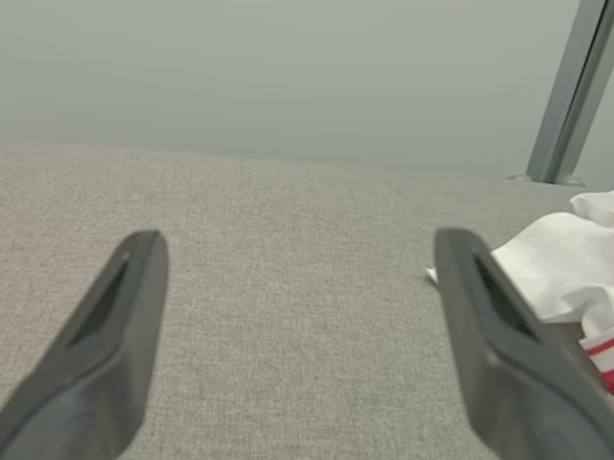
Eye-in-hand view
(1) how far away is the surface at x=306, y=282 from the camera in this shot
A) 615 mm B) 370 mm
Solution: B)
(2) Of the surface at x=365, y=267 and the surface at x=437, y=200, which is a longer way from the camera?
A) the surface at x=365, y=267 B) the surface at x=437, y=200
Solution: B)
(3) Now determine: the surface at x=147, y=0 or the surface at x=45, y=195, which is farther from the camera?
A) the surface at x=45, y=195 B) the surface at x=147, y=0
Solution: B)
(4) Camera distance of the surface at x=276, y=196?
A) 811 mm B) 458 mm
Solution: B)
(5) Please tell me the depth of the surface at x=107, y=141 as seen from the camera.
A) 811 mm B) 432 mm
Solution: A)
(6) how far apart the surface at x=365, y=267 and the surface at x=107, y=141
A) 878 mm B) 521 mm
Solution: B)
